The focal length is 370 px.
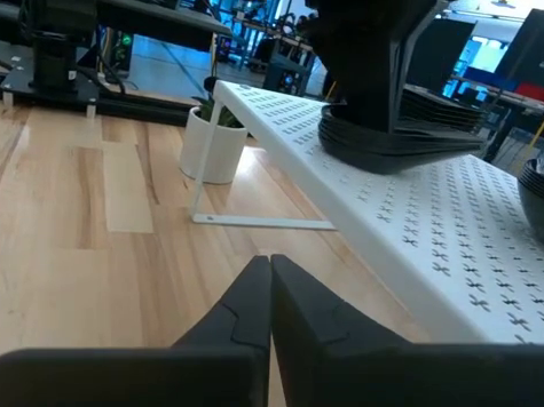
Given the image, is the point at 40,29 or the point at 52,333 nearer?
the point at 52,333

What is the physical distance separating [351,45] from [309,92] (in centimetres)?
468.8

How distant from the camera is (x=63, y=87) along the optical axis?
1.697 feet

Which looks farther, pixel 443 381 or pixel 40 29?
pixel 40 29

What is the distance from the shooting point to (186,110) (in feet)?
2.094

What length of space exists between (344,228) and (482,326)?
0.062 m

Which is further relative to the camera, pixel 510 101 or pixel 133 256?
pixel 510 101

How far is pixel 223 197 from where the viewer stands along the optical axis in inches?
17.08

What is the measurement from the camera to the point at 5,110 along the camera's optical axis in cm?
45.4

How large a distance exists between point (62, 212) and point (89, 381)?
0.328 metres

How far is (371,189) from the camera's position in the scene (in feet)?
0.612

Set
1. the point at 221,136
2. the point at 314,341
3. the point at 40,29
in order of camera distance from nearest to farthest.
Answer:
the point at 314,341
the point at 221,136
the point at 40,29

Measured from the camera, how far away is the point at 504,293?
0.134m

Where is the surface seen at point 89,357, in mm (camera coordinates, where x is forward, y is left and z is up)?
(33, 17, -14)

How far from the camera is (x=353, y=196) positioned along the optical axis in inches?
6.73

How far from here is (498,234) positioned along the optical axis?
18.5 cm

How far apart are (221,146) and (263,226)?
10.8cm

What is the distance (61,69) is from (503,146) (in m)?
3.010

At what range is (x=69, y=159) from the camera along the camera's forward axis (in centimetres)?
39.8

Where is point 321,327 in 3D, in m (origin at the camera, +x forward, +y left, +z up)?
(0.065, -0.008, -0.022)

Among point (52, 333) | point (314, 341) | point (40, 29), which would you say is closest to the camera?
point (314, 341)

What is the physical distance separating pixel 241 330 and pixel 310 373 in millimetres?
16

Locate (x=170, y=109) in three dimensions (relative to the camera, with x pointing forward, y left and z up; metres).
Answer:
(0.623, 0.174, 0.161)
